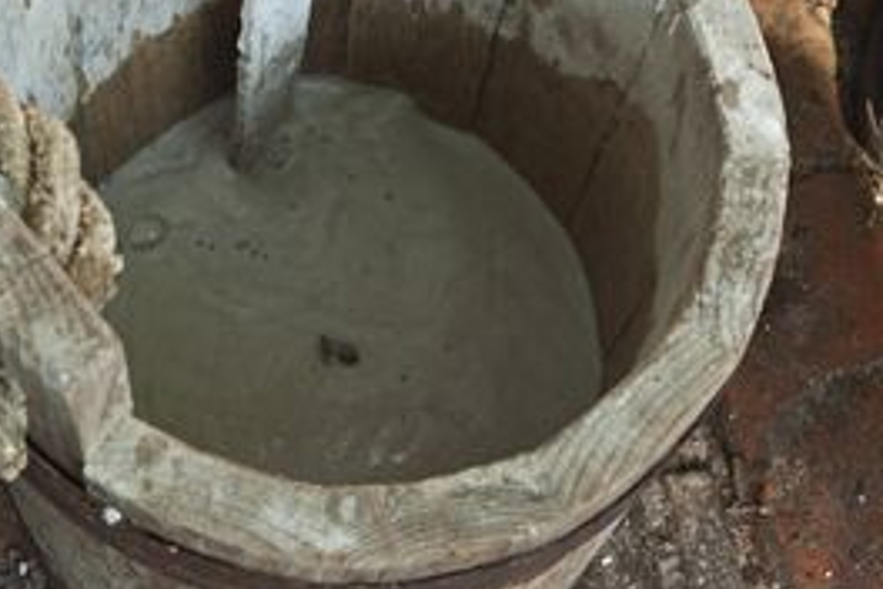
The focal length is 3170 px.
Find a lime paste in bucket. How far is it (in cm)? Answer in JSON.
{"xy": [349, 292], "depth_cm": 132.0}
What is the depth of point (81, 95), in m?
1.268
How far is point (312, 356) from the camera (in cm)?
129.6
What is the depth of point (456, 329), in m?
1.308
